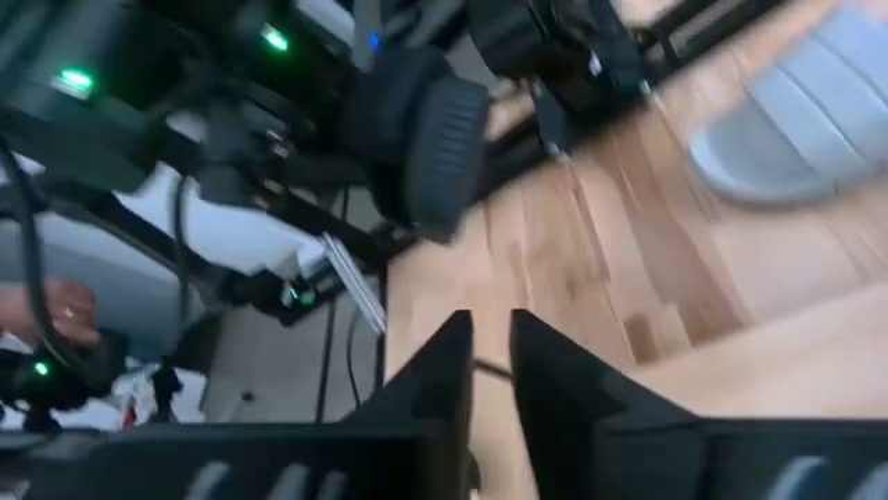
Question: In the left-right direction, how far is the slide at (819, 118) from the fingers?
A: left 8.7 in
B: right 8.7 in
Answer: B

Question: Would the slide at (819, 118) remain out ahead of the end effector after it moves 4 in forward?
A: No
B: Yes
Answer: B

